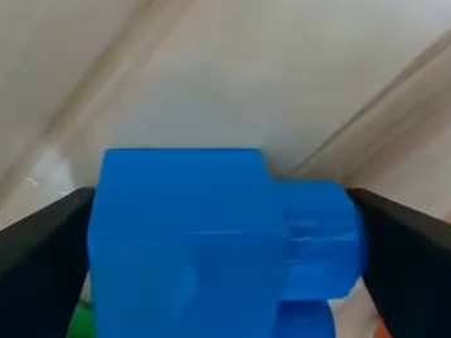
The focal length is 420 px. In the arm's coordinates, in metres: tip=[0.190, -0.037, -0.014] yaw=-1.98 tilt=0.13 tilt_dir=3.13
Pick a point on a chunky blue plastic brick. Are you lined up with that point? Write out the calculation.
Chunky blue plastic brick: pixel (199, 250)
Going straight down, the gripper lands at: (222, 204)
Offset right in the picture ~ -0.009 m
Offset up in the picture ~ 0.013 m, ignoring height (the point only appears below the landing spot because of the viewpoint)
Picture right, in the arm's axes = (cos(yaw), sin(yaw)) = (cos(-1.98), sin(-1.98)) = (-0.398, -0.917)
Picture up, in the arm's axes = (-sin(yaw), cos(yaw)) = (0.917, -0.398)
Move = offset right * picture right + offset up * picture up = -0.009 * (-0.398, -0.917) + 0.013 * (0.917, -0.398) = (0.016, 0.003) m
Goal = tip + move = (0.190, -0.037) + (0.016, 0.003) = (0.206, -0.034) m
Distance to move = sqrt(0.016**2 + 0.003**2) = 0.016 m
Lined up (within 0.02 m)? 0.016 < 0.02, so yes
